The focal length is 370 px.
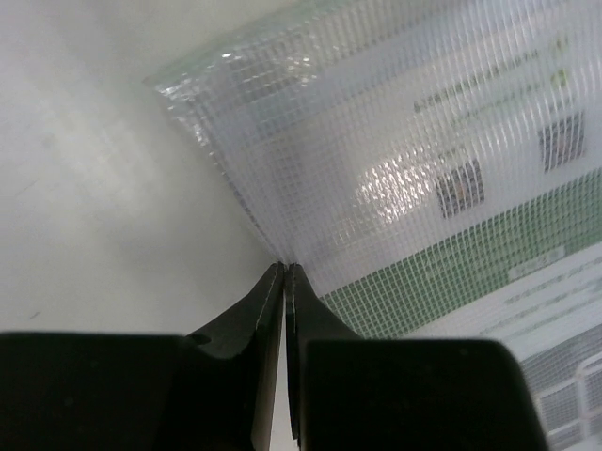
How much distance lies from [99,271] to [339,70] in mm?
113

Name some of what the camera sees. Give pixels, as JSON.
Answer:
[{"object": "clear mesh pouch", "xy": [404, 141]}]

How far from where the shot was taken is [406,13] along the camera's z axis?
12.0 cm

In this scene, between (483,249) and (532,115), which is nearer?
(532,115)

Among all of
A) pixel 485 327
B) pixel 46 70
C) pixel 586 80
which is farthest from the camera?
pixel 485 327

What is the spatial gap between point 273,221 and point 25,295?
96mm

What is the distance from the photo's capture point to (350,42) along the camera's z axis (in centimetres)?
12.1

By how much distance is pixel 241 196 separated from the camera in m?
0.135

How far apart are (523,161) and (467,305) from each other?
6.9 cm

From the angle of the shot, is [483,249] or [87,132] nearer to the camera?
[87,132]

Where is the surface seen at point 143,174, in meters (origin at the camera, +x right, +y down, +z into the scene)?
(-0.054, -0.020, 0.126)

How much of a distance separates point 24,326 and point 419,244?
159 mm

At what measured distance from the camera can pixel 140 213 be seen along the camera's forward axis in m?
0.131

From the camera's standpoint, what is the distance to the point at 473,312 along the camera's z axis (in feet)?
0.568

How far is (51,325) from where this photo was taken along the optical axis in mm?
141

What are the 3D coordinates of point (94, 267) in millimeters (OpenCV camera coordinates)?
(-77, 13, 136)

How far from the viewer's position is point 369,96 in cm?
12.8

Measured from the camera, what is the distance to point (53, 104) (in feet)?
0.374
